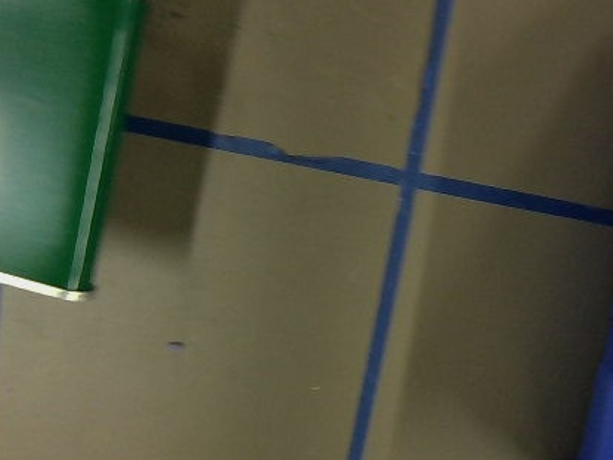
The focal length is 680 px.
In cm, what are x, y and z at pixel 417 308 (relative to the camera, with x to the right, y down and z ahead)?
(7.0, 5.0, 42.7)

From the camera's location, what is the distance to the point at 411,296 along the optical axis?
0.426 meters

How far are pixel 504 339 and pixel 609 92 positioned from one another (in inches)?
6.48

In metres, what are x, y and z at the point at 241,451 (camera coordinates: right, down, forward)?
(-0.043, 0.147, 0.454)

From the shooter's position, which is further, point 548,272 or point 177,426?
point 177,426

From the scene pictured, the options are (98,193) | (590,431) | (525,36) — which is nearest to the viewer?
(98,193)

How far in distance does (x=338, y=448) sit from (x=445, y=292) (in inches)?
5.01

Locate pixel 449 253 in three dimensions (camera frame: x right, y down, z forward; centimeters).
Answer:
(8.9, 1.5, 41.9)

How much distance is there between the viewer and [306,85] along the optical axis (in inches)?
15.99

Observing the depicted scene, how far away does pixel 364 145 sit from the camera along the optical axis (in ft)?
1.346

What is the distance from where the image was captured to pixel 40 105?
0.348 meters

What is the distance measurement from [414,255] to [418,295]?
26mm

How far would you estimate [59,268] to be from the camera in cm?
36.0

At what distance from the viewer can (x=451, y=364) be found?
0.432 m

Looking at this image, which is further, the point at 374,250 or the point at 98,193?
the point at 374,250

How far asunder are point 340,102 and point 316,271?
0.104m

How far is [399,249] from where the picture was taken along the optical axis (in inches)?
16.56

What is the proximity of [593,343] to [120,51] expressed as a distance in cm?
32.6

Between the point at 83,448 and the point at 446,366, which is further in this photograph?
the point at 83,448

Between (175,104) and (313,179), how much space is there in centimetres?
9.2

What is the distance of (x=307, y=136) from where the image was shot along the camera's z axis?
0.412 meters

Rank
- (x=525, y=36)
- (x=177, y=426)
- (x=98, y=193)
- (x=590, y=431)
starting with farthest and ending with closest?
1. (x=177, y=426)
2. (x=590, y=431)
3. (x=525, y=36)
4. (x=98, y=193)

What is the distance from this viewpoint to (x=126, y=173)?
0.423 meters
